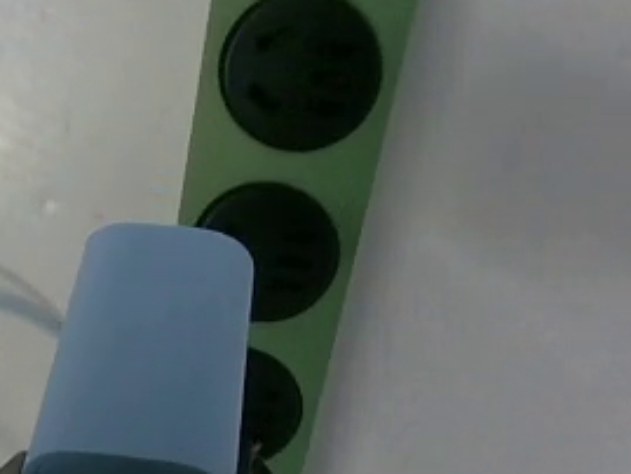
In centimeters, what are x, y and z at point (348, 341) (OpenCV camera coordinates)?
(0.9, 3.1, 27.4)

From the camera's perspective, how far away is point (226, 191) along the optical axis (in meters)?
0.229

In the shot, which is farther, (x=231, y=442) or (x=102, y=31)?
(x=102, y=31)

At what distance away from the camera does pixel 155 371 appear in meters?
0.124

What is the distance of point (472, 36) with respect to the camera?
24.8 centimetres

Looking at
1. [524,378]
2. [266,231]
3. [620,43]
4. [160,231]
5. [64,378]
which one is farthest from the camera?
[524,378]

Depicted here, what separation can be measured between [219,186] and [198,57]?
3.9cm

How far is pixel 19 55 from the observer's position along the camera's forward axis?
0.243 metres

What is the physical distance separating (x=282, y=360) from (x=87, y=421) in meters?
0.129

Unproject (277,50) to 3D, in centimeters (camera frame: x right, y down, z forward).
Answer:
(-0.9, -4.2, 21.7)

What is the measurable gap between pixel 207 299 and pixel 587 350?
17.3 centimetres

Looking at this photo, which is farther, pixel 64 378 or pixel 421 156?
pixel 421 156

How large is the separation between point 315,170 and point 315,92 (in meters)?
0.018

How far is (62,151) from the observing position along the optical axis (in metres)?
0.252

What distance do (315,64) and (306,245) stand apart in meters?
0.043

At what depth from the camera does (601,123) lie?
25.7 centimetres

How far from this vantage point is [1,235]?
259mm

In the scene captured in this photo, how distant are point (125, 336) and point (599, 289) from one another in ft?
0.588

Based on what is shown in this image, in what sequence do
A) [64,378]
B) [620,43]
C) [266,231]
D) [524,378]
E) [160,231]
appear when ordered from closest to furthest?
[64,378] < [160,231] < [266,231] < [620,43] < [524,378]

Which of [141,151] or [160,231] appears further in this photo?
[141,151]

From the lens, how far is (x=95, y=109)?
24.9cm

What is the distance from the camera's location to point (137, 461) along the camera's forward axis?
0.372 feet

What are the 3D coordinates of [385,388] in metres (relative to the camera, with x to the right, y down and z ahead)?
(0.021, 0.046, 0.280)
